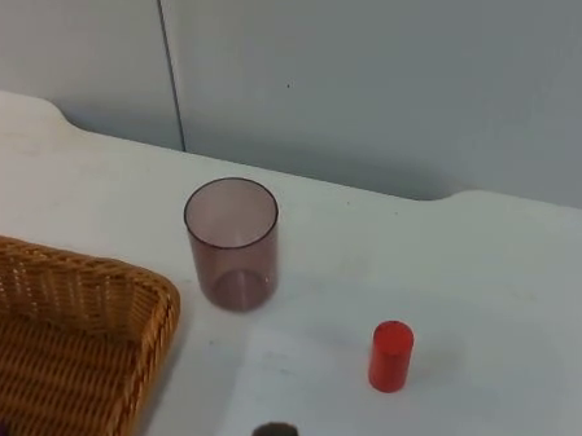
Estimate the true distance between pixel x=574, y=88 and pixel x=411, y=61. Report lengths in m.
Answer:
0.132 m
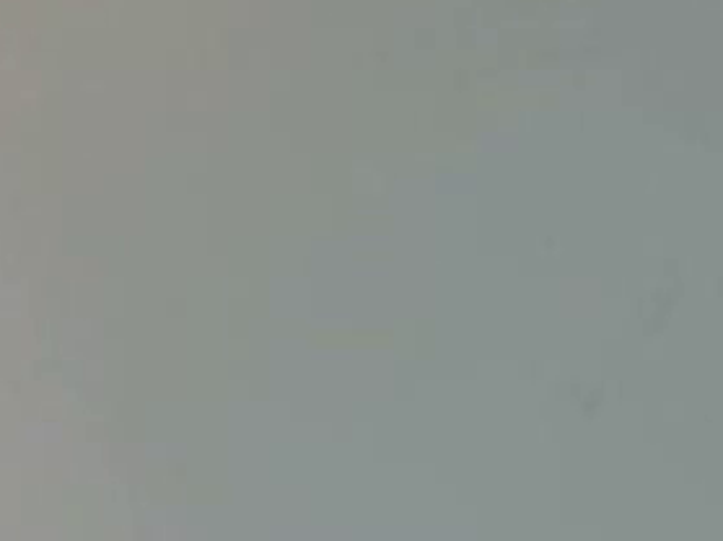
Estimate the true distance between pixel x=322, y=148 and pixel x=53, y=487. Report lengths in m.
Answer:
0.178 m
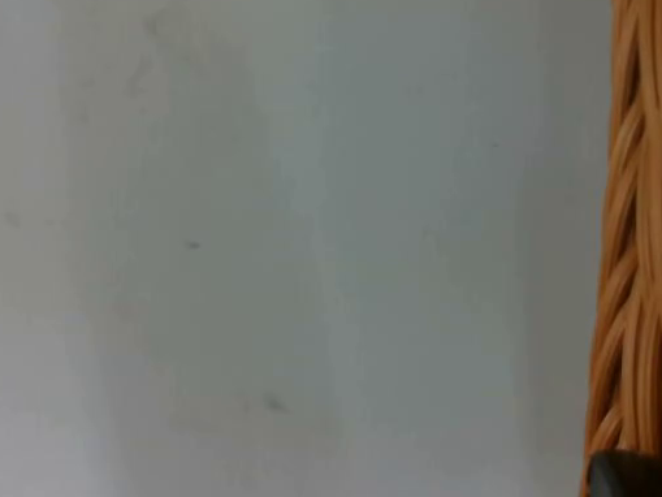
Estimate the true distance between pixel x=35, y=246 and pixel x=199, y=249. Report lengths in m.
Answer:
0.049 m
